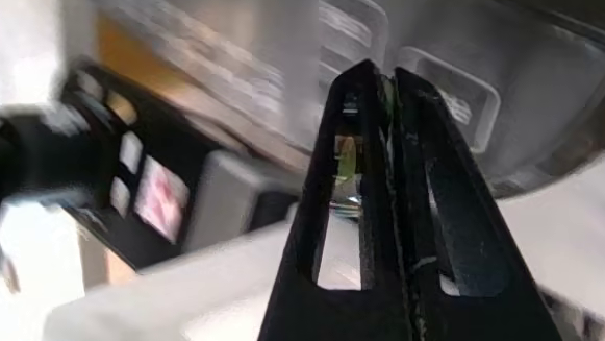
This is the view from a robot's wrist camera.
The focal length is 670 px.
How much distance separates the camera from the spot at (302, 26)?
About 17.0 cm.
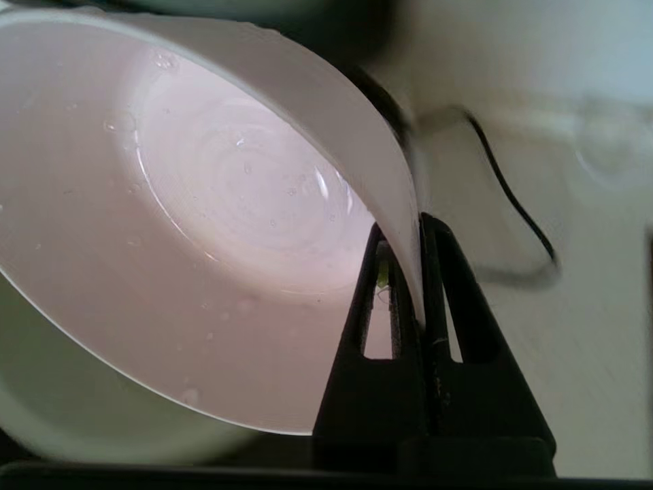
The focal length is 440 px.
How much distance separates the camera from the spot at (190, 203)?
About 16.6 cm.
